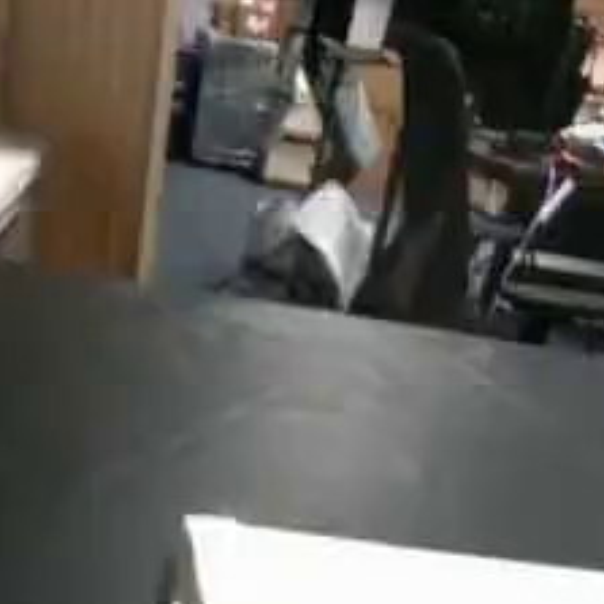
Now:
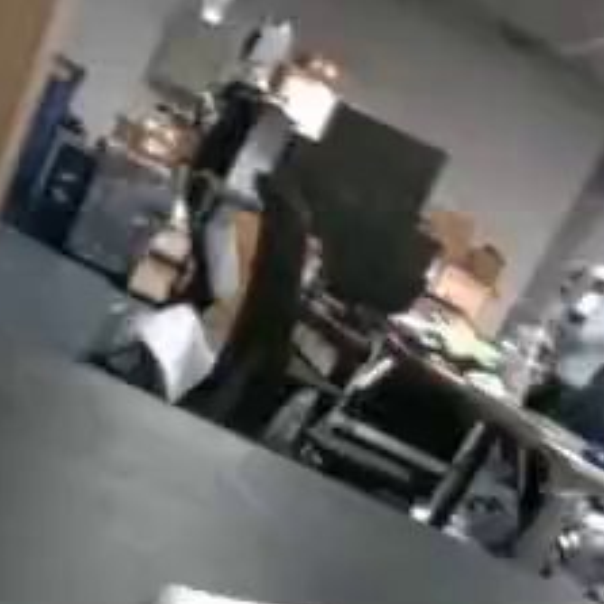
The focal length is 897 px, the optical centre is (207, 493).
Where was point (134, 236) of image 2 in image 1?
[260, 125]
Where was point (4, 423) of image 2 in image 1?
[283, 397]
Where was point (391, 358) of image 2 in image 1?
[570, 179]
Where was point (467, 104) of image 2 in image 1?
out of view
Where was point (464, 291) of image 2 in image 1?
out of view
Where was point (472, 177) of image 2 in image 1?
out of view
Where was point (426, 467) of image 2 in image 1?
out of view
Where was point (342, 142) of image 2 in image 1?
out of view
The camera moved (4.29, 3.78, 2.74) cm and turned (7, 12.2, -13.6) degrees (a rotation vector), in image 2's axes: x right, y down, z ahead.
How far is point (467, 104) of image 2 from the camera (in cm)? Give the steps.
In image 1: out of view, so can't triangulate
Estimated depth: about 590.3 cm
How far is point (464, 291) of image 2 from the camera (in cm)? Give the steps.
In image 1: out of view, so can't triangulate
Estimated depth: about 611.4 cm
